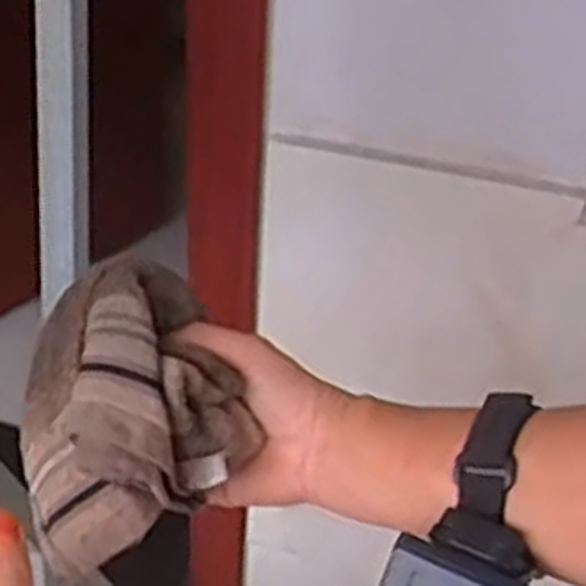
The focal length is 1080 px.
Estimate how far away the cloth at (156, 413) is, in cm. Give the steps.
Endpoints: (31, 511), (241, 375)
True size ≈ 13.2 cm
Apparent size = √((241 - 31)² + (511 - 375)²) = 250 px
Distance = focal length × true size / apparent size = 1080 × 13.2 / 250 = 57.0 cm
